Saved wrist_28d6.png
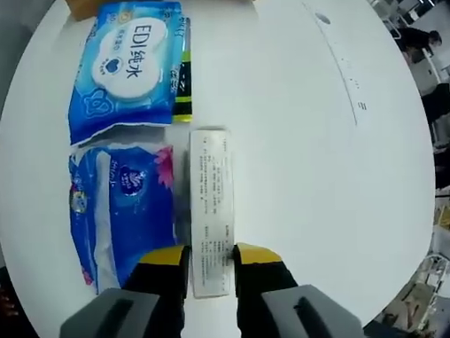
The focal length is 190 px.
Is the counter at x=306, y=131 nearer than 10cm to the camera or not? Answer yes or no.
no
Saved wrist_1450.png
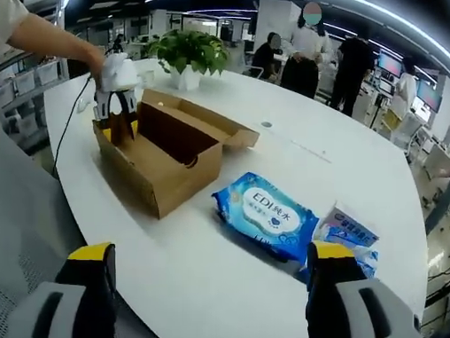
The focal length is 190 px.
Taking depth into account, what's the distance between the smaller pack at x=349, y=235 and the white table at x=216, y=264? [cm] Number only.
21.8
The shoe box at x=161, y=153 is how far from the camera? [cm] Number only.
43.1
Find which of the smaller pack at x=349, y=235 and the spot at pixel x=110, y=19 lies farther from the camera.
spot at pixel x=110, y=19
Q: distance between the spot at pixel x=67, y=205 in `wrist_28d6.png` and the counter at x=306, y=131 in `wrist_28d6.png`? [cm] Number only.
28.2
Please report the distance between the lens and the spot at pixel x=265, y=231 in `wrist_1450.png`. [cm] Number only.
27.0
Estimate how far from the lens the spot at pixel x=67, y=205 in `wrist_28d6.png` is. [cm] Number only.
14.2
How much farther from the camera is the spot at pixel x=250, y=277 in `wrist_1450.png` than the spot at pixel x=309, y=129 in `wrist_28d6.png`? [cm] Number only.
3.5
